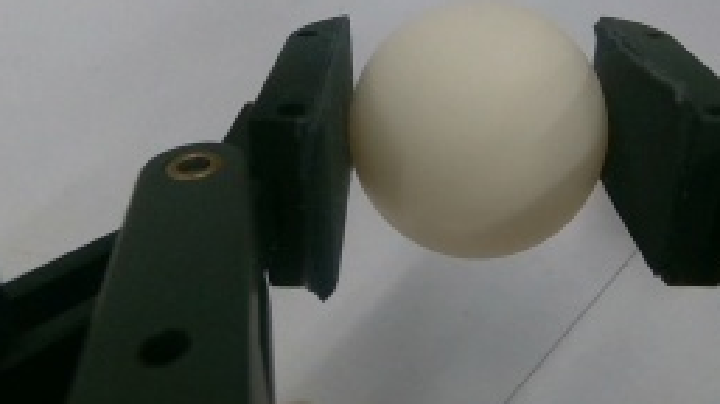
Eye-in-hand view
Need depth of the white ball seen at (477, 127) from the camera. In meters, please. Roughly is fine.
approx. 0.09 m
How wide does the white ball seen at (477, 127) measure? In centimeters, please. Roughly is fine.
approx. 4 cm
